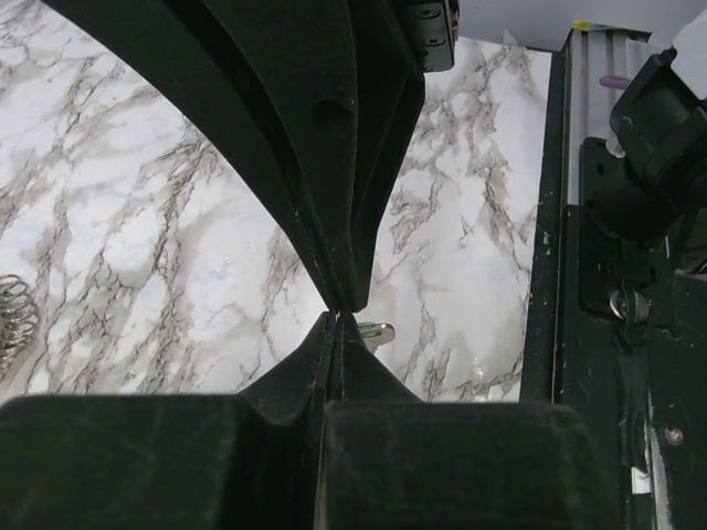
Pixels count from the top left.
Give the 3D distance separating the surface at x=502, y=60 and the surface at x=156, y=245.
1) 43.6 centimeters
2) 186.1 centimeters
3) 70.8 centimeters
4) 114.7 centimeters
1
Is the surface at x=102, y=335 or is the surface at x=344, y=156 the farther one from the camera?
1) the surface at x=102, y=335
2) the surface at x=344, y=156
1
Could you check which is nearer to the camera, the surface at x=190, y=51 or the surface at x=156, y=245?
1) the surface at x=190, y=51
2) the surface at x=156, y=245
1
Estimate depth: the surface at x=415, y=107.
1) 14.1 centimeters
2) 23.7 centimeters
1
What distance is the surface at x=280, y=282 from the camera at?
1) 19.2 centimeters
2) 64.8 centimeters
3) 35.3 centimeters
3
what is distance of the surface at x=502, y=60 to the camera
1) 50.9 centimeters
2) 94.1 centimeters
1
